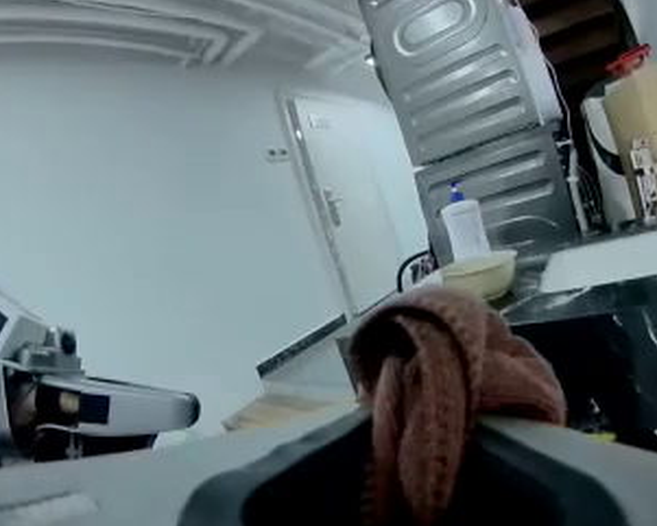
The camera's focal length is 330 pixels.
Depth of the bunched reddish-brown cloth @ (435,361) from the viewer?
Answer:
~8.4 centimetres
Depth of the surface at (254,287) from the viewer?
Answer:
~235.7 centimetres
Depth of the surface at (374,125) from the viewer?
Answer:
~353.0 centimetres
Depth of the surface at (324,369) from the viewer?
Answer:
~211.8 centimetres
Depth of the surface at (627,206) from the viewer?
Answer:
~112.5 centimetres
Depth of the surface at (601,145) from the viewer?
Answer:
~120.8 centimetres
